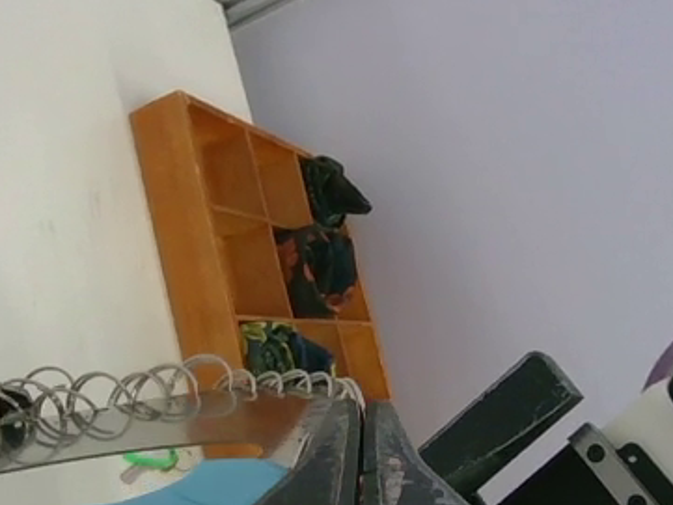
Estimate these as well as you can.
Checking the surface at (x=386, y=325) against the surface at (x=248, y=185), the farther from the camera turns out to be the surface at (x=386, y=325).
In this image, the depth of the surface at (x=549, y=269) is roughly sixty-nine centimetres.
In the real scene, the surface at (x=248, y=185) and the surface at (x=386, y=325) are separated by twenty-three centimetres, point to point.
